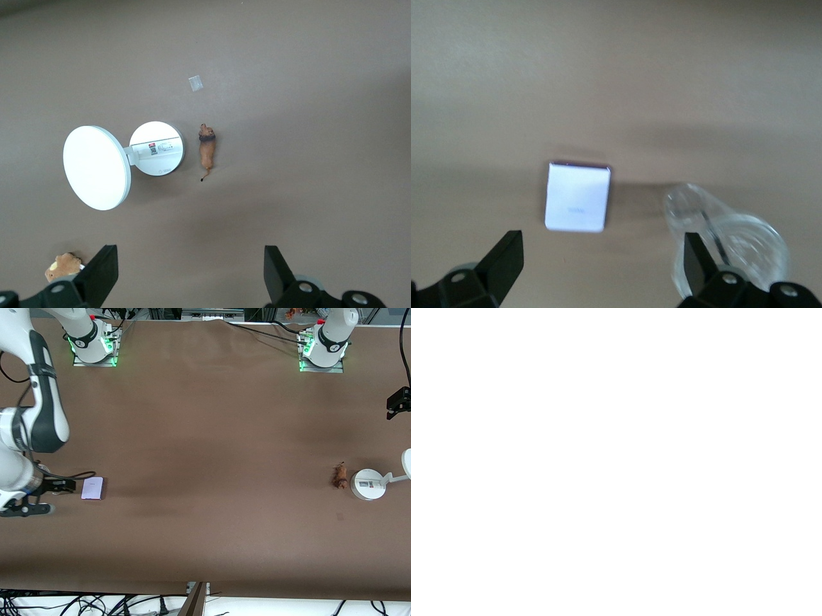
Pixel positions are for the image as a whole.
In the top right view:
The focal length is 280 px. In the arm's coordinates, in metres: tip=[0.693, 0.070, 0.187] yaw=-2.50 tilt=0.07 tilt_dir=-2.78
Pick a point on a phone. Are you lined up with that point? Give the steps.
Phone: at (577, 197)
Going straight down, the gripper lands at: (605, 165)
Offset right in the image ≈ -0.037 m
Offset up in the image ≈ -0.039 m
Image right, in the arm's axes = (cos(yaw), sin(yaw)) = (cos(-2.50), sin(-2.50)) = (-0.801, -0.598)
Image up, in the arm's axes = (-sin(yaw), cos(yaw)) = (0.598, -0.801)
Move = offset right × image right + offset up × image up = -0.037 × (-0.801, -0.598) + (-0.039) × (0.598, -0.801) = (0.006, 0.053) m
Target = tip + move = (0.693, 0.070) + (0.006, 0.053) = (0.699, 0.123) m
Length of the move = √(0.006² + 0.053²) = 0.053 m
Lined up (within 0.02 m)? 0.053 ≥ 0.02, so no
